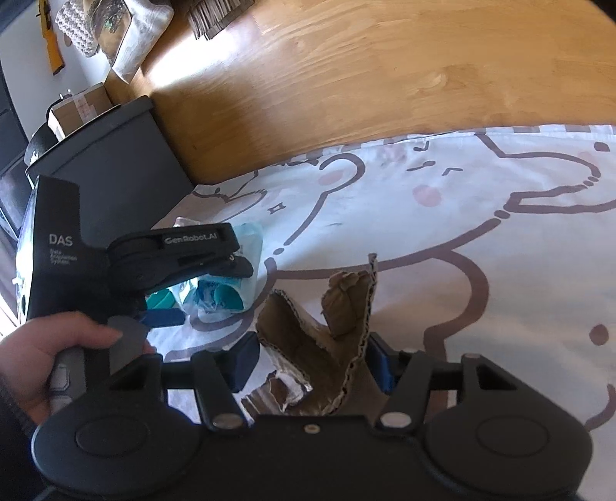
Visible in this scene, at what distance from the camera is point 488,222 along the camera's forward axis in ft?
0.667

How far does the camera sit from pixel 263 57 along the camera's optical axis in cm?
38.8

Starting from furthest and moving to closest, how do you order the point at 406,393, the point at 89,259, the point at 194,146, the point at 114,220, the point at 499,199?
1. the point at 194,146
2. the point at 114,220
3. the point at 499,199
4. the point at 89,259
5. the point at 406,393

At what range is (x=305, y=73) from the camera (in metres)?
0.383

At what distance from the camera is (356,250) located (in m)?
0.250

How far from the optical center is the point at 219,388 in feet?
0.228

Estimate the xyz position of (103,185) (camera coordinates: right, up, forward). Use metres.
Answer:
(-0.496, 0.194, 0.521)

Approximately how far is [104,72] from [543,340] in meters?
1.186

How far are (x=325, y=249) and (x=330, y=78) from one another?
29.4 cm

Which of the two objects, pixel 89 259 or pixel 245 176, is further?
pixel 245 176

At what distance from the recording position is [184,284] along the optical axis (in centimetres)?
23.3

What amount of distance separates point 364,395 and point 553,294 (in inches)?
5.18

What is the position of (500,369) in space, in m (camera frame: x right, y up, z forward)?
(0.059, -0.032, 0.073)

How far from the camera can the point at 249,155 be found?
0.570 m

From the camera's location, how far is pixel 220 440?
49 mm

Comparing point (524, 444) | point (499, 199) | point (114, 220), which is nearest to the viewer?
point (524, 444)

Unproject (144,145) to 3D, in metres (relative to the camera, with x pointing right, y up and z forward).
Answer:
(-0.432, 0.312, 0.590)

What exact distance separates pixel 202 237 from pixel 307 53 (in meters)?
0.365

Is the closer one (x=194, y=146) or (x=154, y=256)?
(x=154, y=256)

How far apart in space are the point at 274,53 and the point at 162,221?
1.565 ft

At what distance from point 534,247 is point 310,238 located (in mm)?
215

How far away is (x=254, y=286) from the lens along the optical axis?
0.832 ft

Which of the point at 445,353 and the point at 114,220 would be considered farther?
the point at 114,220
